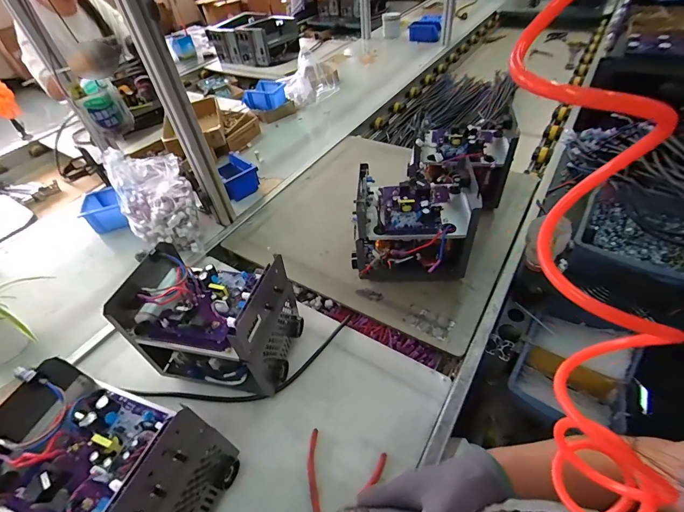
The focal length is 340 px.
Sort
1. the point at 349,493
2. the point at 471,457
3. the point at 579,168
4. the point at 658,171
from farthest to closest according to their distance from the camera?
the point at 579,168 → the point at 658,171 → the point at 349,493 → the point at 471,457

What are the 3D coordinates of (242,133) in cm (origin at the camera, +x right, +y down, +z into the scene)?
(-32.7, -40.3, 112.5)

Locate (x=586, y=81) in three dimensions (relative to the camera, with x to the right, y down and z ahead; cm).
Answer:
(98.0, -70.0, 136.9)

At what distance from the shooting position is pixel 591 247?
60.3 centimetres

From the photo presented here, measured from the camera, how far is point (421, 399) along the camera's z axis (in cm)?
53.9

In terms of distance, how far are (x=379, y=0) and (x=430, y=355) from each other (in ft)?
8.079

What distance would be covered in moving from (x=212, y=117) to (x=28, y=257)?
0.672 meters

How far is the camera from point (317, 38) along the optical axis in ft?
6.557

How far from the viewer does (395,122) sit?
1.248m

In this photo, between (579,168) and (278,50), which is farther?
(278,50)

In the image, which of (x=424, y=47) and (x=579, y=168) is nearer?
(x=579, y=168)

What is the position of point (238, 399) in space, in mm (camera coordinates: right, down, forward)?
(-172, 238, 567)

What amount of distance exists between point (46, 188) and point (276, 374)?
1.223m

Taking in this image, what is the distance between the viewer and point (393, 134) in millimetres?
1198

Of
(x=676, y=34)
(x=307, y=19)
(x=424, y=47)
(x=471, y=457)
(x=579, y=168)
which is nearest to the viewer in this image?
(x=471, y=457)

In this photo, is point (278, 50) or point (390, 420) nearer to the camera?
point (390, 420)

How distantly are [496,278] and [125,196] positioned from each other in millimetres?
803

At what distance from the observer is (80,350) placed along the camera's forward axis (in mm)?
671

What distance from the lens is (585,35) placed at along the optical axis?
5.573ft

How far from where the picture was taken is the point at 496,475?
34.9 cm

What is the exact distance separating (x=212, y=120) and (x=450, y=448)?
118.3 cm

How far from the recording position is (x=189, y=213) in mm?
780

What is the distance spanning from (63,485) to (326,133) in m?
1.232
